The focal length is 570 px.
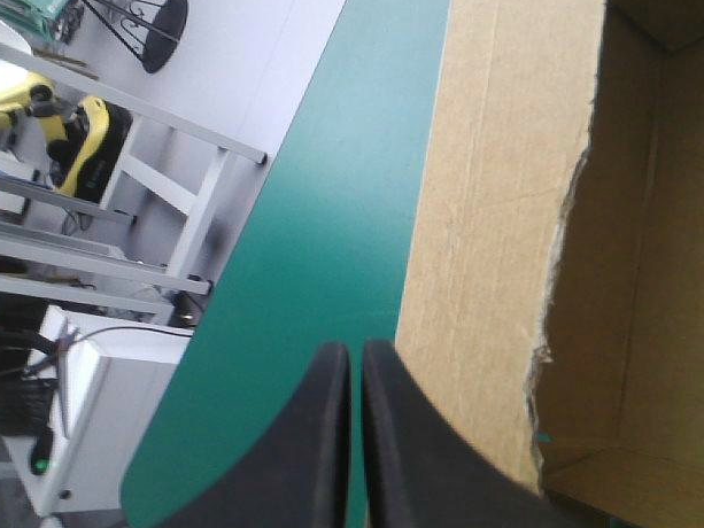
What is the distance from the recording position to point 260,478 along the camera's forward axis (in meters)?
0.072

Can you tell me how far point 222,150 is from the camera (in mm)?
2433

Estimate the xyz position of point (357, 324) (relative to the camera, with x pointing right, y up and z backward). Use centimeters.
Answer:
(0.5, -5.6, -53.1)

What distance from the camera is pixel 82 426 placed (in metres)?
1.546

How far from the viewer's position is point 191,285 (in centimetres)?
247.5

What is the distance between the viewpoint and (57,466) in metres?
1.533

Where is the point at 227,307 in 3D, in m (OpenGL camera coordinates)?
(-0.152, -0.053, -0.700)

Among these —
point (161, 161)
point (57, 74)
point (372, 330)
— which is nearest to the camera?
point (372, 330)

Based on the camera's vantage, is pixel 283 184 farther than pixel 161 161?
No

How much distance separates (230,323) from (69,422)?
1115 mm

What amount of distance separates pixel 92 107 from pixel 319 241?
3.363 m

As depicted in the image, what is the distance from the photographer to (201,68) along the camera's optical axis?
9.726ft

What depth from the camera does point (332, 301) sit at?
22.16 inches

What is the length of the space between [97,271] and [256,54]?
119.3cm

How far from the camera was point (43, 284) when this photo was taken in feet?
6.973

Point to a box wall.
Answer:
[493,192]

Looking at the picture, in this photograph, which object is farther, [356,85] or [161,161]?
[161,161]

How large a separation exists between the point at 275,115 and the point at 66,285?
3.508 feet
